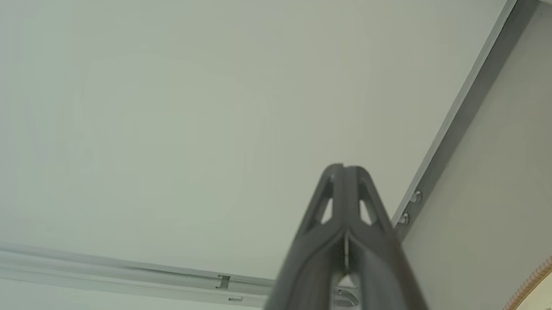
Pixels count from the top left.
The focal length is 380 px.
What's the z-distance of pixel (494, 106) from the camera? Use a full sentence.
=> From the viewpoint of this photo, pixel (494, 106) is 29.5 in away.
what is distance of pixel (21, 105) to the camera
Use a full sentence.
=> The estimated depth of pixel (21, 105) from the camera is 32.8 in.
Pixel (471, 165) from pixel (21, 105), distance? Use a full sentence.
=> In the real scene, pixel (471, 165) and pixel (21, 105) are separated by 38.1 in, point to point.
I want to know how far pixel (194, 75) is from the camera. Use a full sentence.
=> Looking through the camera, pixel (194, 75) is about 31.0 in away.
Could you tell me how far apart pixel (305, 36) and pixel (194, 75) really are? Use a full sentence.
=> The actual distance between pixel (305, 36) and pixel (194, 75) is close to 9.4 in.
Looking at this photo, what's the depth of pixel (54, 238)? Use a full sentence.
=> Pixel (54, 238) lies at roughly 41.3 in from the camera.
